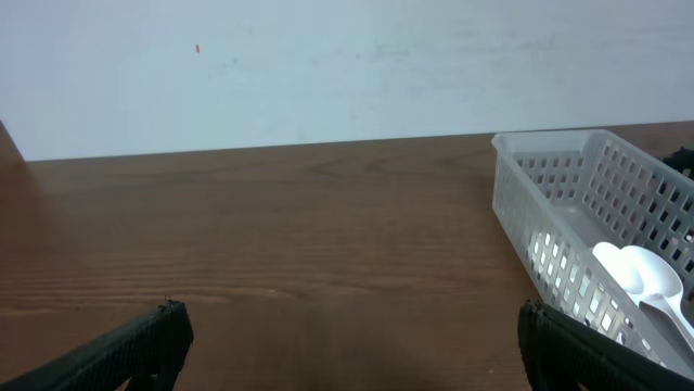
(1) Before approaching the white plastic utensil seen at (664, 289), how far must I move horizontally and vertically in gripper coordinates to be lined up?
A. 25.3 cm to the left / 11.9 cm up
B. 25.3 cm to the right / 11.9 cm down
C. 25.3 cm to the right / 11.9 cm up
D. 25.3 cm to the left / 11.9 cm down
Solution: B. 25.3 cm to the right / 11.9 cm down
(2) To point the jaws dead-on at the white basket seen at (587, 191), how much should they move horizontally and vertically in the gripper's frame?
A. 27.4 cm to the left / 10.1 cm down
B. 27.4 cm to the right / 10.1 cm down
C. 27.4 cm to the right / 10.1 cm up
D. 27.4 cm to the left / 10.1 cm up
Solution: B. 27.4 cm to the right / 10.1 cm down
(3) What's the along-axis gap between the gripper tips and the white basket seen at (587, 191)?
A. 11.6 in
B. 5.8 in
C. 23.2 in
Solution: A. 11.6 in
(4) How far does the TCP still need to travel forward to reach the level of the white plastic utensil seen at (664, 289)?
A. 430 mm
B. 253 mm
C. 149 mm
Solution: C. 149 mm
